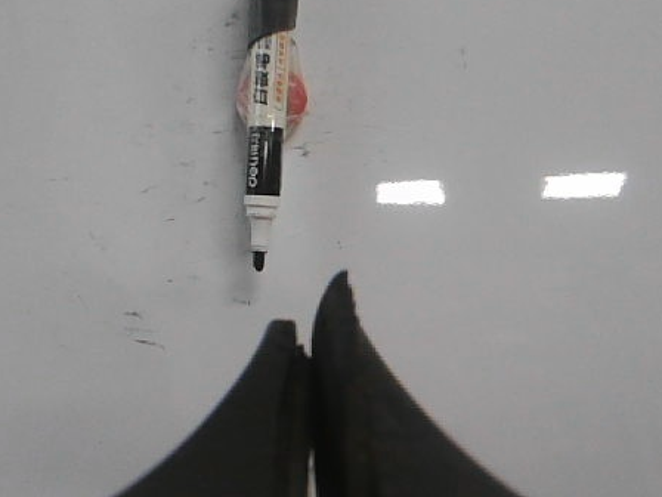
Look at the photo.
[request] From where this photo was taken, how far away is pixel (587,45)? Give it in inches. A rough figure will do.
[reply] 12
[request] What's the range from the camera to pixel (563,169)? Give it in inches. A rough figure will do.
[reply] 12
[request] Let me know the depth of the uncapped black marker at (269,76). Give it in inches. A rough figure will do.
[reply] 11
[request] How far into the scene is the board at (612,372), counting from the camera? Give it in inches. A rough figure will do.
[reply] 12
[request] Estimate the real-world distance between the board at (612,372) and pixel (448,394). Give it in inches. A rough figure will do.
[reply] 3
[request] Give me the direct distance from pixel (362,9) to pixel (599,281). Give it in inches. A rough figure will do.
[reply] 6
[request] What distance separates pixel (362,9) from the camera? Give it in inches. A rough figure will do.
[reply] 13
